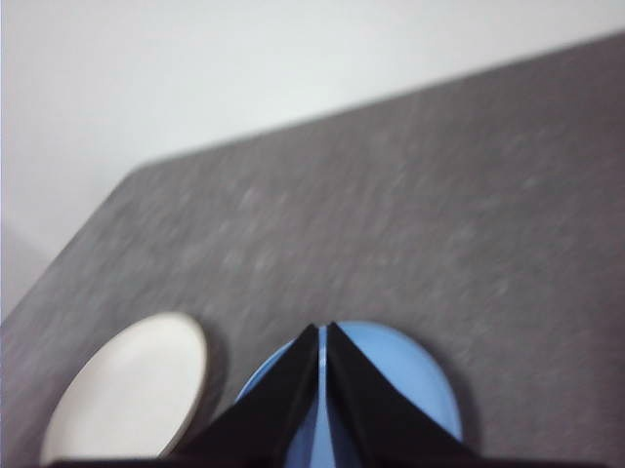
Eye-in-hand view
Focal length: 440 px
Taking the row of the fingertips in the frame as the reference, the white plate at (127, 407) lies below it.
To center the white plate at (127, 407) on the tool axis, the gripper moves 8.2 inches left and 10.9 inches down.
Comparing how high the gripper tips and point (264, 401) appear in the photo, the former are higher.
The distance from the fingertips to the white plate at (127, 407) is 17.4 inches.
